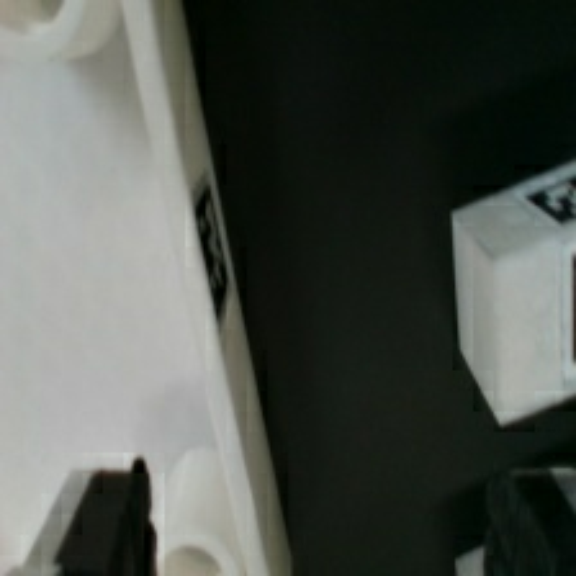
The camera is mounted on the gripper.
Q: Compute the norm of the vector from the leg at (523, 297) to point (397, 104). Answer in centimetres. Digits only.
A: 4.7
Q: Which one is deeper in the image, point (171, 284) or the tag at (212, 245)?
A: point (171, 284)
Q: At what distance from the camera does the leg at (523, 297) appear, in centimetres? Digits only.
A: 11.1
Q: What depth does the camera see the tray at (78, 284) at, in centimetres? Digits only.
A: 13.2
Q: Report the depth value at point (75, 335). Answer in centimetres. Digits only.
A: 13.6
Q: distance camera point (297, 57)
Answer in centimetres. Digits only.
A: 12.2
Q: the depth at point (384, 232), in centimetres? Digits only.
A: 13.3
